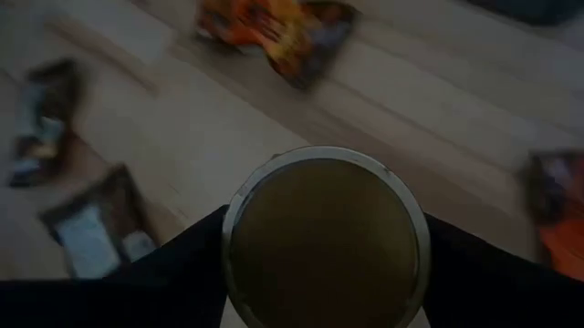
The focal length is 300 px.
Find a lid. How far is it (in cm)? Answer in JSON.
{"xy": [228, 272], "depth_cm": 8.2}
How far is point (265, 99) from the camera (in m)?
0.240
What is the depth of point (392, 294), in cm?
7.8
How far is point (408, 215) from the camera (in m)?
0.080
